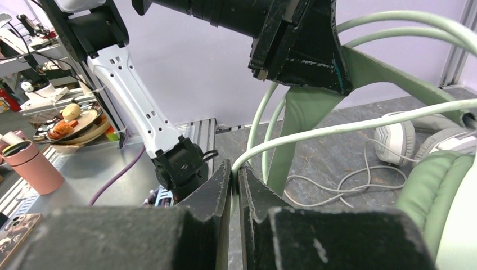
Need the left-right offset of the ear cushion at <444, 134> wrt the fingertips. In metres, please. For the ear cushion at <444, 134>: 0.353 m right.
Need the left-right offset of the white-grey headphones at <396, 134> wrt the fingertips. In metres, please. For the white-grey headphones at <396, 134>: 0.292 m right.
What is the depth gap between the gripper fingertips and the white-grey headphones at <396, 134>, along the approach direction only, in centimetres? Around 19.7 cm forward.
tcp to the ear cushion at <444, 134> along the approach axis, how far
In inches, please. Still 7.0 in.
